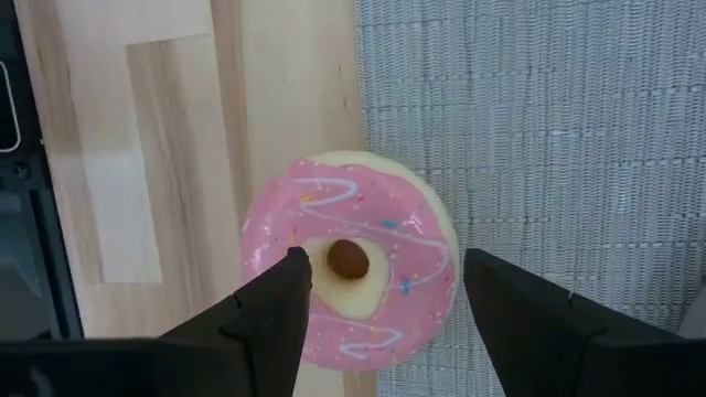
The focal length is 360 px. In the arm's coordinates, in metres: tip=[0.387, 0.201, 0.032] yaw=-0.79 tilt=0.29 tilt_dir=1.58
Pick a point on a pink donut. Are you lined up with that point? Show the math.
Pink donut: at (346, 196)
Spot straight below the gripper: (392, 252)
Gap right in the picture ~ -0.014 m
Gap up in the picture ~ 0.018 m
Picture right, in the arm's axes = (cos(yaw), sin(yaw)) = (cos(-0.79), sin(-0.79)) = (0.704, -0.710)
Picture up, in the arm's axes = (-sin(yaw), cos(yaw)) = (0.710, 0.704)
Move = gap right * picture right + gap up * picture up = -0.014 * (0.704, -0.710) + 0.018 * (0.710, 0.704) = (0.003, 0.023) m
New position = tip + move = (0.387, 0.201) + (0.003, 0.023) = (0.390, 0.224) m
Distance to move = sqrt(0.003**2 + 0.023**2) = 0.023 m
Lined up (within 0.02 m)? 0.023 >= 0.02, so no
